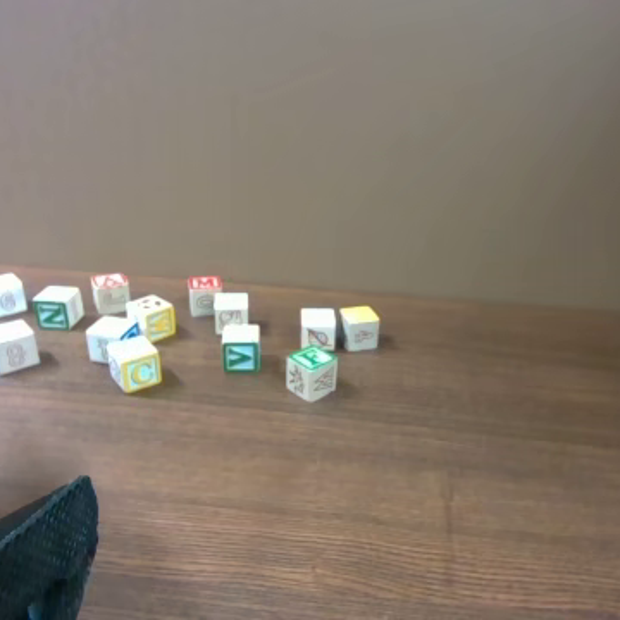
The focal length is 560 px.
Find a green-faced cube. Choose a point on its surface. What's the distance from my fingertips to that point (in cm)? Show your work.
Where the fingertips would meet: pixel (365, 514), depth ≈ 9.5 cm
Green-faced cube: pixel (240, 334), depth ≈ 47.1 cm
Forward = object depth - fingertip depth = 47.1 - 9.5 = 37.6 cm
Right of the fingertips ≈ -10.6 cm
Down from the fingertips ≈ -1.3 cm
Distance = √(forward² + right² + down²) = √(37.6² + (-10.6)² + (-1.3)²) = 39.1 cm
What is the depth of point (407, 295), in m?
0.638
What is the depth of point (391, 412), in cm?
43.5
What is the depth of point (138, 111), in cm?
56.3
